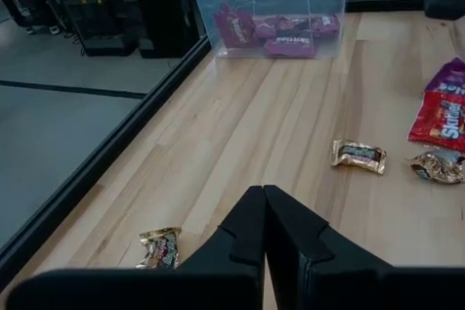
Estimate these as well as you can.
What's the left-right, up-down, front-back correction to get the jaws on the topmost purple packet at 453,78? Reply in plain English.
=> 257 millimeters right, 2 millimeters up and 285 millimeters forward in the hand's frame.
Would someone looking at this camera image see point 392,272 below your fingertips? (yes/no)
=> Yes.
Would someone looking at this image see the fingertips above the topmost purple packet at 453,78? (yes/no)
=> No.
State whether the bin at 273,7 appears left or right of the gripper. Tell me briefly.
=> For the bin at 273,7, it's right.
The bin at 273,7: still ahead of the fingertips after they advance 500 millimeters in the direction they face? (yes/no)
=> no
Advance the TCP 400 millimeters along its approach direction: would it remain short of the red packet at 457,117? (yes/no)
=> no
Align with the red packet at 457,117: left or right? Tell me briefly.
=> Right, that's it.
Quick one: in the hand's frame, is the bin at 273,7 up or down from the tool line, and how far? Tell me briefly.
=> Shift 88 millimeters up.
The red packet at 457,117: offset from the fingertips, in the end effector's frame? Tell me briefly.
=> You'd move 227 millimeters right, 29 millimeters down and 223 millimeters forward.
